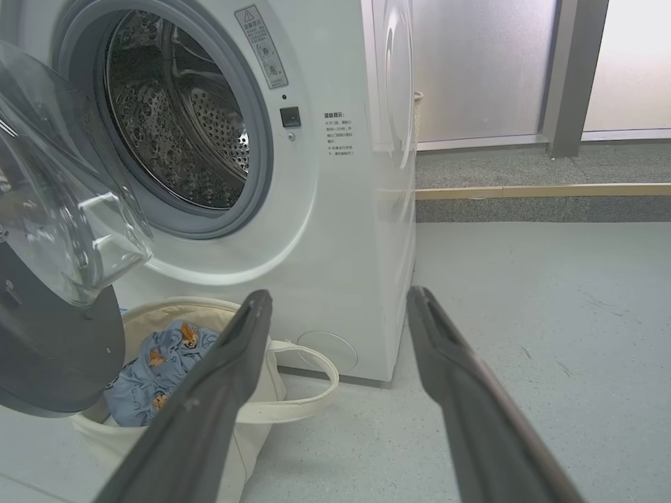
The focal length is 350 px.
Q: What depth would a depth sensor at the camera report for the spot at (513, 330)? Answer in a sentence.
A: That's 72.5 centimetres.
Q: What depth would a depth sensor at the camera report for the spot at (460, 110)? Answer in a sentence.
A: That's 130.9 centimetres.
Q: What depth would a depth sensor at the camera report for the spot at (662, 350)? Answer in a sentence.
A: That's 62.3 centimetres.
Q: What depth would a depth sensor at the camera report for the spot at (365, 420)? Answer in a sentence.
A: That's 59.7 centimetres.
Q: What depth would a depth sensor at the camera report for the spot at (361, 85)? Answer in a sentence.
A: That's 35.7 centimetres.
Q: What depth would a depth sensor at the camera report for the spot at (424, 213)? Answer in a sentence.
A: That's 115.3 centimetres.
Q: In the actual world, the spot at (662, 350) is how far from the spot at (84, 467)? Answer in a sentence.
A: They're about 107.8 centimetres apart.
